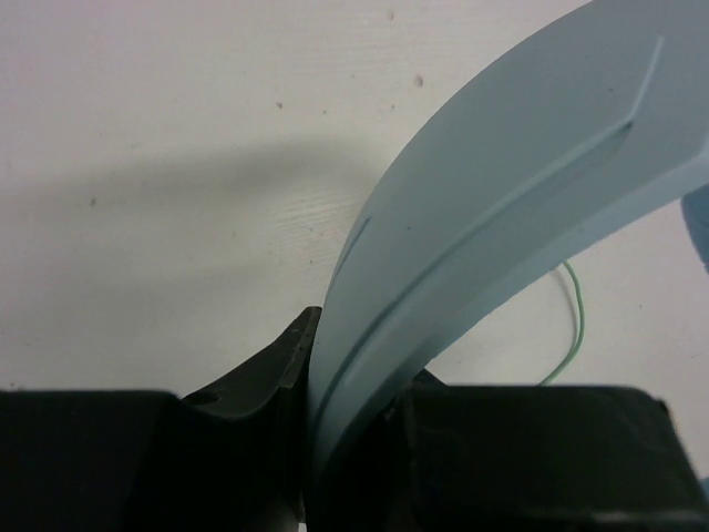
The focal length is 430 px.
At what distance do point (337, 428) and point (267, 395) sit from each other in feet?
0.045

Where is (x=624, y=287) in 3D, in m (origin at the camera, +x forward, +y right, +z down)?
(0.354, 0.226, 0.017)

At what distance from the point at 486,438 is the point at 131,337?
283mm

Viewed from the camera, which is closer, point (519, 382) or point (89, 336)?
point (89, 336)

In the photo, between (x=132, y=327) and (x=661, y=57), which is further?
(x=132, y=327)

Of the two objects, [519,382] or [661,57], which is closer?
[661,57]

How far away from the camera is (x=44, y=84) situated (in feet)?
0.802

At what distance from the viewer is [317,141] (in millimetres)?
284

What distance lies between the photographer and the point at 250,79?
270 millimetres

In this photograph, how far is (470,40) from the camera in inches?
11.90

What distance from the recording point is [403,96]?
0.967 feet

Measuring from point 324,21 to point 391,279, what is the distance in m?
0.264

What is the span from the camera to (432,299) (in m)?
0.063

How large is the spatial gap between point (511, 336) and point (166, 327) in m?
0.250

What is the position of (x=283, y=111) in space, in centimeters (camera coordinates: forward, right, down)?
(27.7, -4.5, -10.0)

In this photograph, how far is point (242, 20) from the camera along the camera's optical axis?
0.266 metres

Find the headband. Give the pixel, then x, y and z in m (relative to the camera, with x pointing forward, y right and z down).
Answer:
(499,188), at (0.060, 0.020, -0.011)

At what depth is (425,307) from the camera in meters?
0.063
